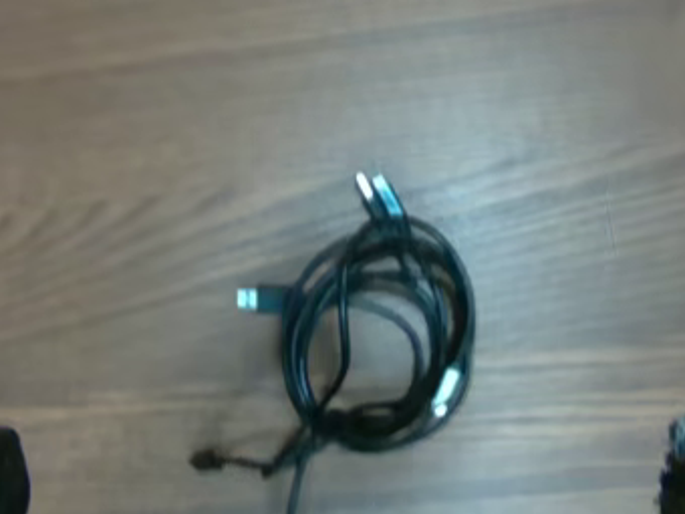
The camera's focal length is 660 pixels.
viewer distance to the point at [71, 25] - 0.428 metres.
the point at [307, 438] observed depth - 0.400 metres.
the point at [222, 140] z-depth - 0.417 metres.
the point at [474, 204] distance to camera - 0.405 metres.
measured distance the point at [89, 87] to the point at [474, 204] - 0.260 metres.
